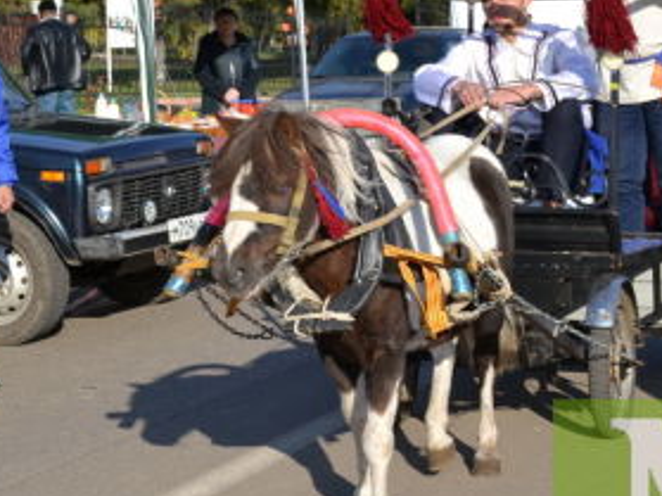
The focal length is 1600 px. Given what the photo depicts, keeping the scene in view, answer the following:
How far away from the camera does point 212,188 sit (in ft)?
16.9

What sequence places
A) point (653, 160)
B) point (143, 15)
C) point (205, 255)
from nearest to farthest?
point (205, 255)
point (653, 160)
point (143, 15)

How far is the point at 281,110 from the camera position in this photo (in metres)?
5.22

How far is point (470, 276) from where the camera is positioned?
5.87 m

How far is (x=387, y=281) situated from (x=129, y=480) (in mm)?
1813

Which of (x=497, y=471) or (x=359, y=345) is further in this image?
(x=497, y=471)

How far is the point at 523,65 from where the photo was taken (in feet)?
25.1

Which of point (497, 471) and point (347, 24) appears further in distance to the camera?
point (347, 24)

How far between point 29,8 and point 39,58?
30.1m

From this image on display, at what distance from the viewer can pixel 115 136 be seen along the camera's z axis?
10.9m

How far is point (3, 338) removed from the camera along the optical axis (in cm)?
1017

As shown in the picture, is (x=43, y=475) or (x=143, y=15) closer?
(x=43, y=475)

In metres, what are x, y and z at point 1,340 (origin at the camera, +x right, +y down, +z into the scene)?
(-2.10, 0.59, 10.17)

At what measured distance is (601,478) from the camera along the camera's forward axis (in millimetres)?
6621

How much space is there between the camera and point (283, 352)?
31.2ft

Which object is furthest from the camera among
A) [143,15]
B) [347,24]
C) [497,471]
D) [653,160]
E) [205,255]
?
[347,24]

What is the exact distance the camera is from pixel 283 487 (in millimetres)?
6572

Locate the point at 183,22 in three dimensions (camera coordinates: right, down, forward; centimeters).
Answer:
(-428, -656, 4630)

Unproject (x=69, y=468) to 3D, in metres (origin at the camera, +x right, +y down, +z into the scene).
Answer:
(-1.13, 0.96, 6.98)

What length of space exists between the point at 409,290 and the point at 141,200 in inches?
204

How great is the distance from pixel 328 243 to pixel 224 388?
341 cm

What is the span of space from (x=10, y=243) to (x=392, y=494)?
4.49 meters

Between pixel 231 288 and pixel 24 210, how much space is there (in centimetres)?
536
